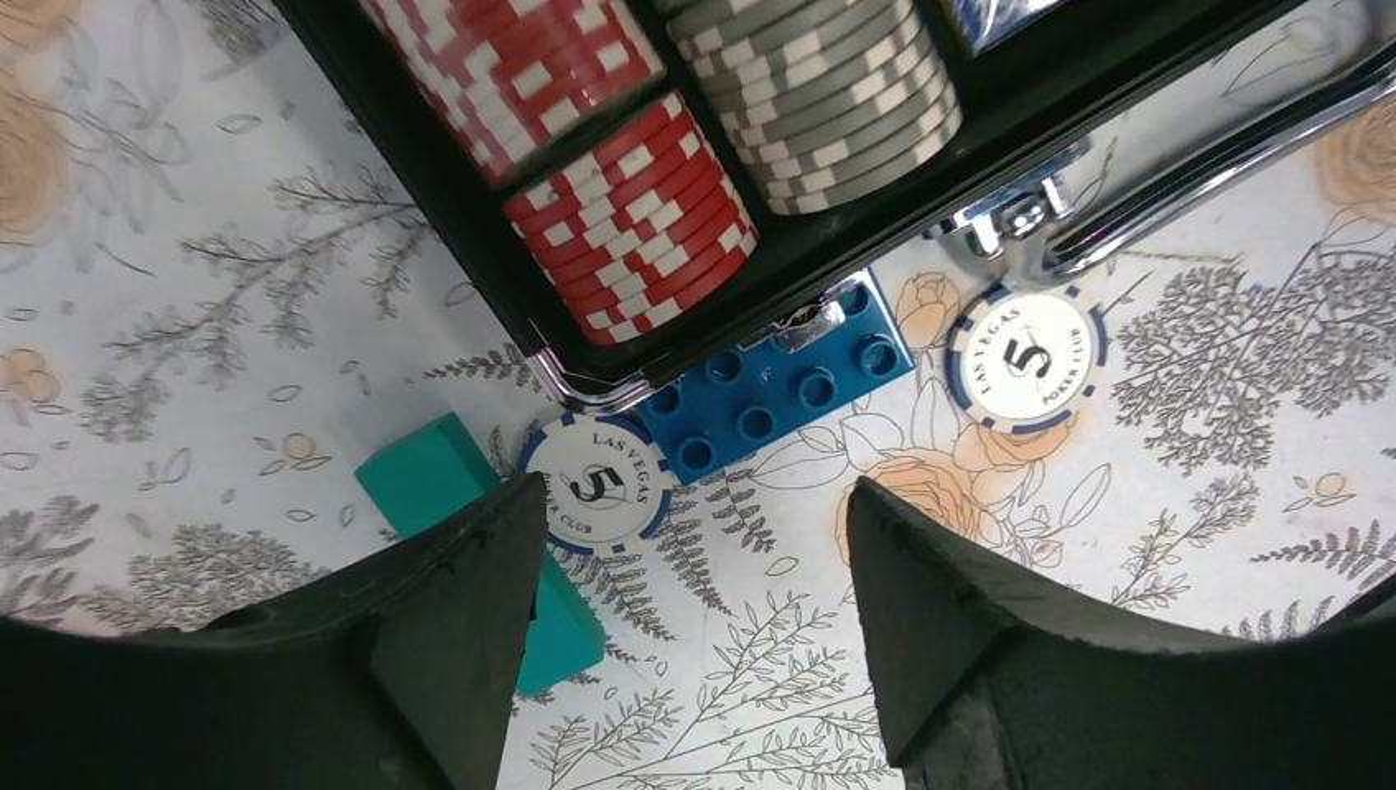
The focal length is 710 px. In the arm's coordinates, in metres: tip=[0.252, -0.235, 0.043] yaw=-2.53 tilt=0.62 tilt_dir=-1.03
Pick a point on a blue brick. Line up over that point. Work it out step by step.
Blue brick: at (758, 390)
Spot straight below the gripper: (688, 460)
Offset right in the picture ≈ 0.016 m
Offset up in the picture ≈ 0.017 m
Picture right, in the arm's axes = (cos(yaw), sin(yaw)) = (cos(-2.53), sin(-2.53)) = (-0.819, -0.574)
Picture up, in the arm's axes = (-sin(yaw), cos(yaw)) = (0.574, -0.819)
Move = offset right * picture right + offset up * picture up = 0.016 * (-0.819, -0.574) + 0.017 * (0.574, -0.819) = (-0.003, -0.023) m
Target = tip + move = (0.252, -0.235) + (-0.003, -0.023) = (0.249, -0.258) m
Distance to move = sqrt((-0.003)^2 + (-0.023)^2) = 0.023 m
Lined up before the move (within 0.02 m)? 0.023 >= 0.02, so no
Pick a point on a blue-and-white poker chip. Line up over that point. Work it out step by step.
Blue-and-white poker chip: at (1029, 341)
Spot straight below the gripper: (688, 460)
Offset right in the picture ≈ 0.084 m
Offset up in the picture ≈ 0.026 m
Picture right, in the arm's axes = (cos(yaw), sin(yaw)) = (cos(-2.53), sin(-2.53)) = (-0.819, -0.574)
Picture up, in the arm's axes = (-sin(yaw), cos(yaw)) = (0.574, -0.819)
Move = offset right * picture right + offset up * picture up = 0.084 * (-0.819, -0.574) + 0.026 * (0.574, -0.819) = (-0.054, -0.070) m
Target = tip + move = (0.252, -0.235) + (-0.054, -0.070) = (0.198, -0.305) m
Distance to move = sqrt((-0.054)^2 + (-0.070)^2) = 0.088 m
Lined up before the move (within 0.02 m)? 0.088 >= 0.02, so no
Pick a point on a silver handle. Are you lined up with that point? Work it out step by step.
Silver handle: at (1296, 122)
Spot straight below the gripper: (688, 460)
Offset right in the picture ≈ 0.134 m
Offset up in the picture ≈ 0.077 m
Picture right, in the arm's axes = (cos(yaw), sin(yaw)) = (cos(-2.53), sin(-2.53)) = (-0.819, -0.574)
Picture up, in the arm's axes = (-sin(yaw), cos(yaw)) = (0.574, -0.819)
Move = offset right * picture right + offset up * picture up = 0.134 * (-0.819, -0.574) + 0.077 * (0.574, -0.819) = (-0.066, -0.140) m
Target = tip + move = (0.252, -0.235) + (-0.066, -0.140) = (0.186, -0.375) m
Distance to move = sqrt((-0.066)^2 + (-0.140)^2) = 0.155 m
Lined up (within 0.02 m)? 0.155 >= 0.02, so no
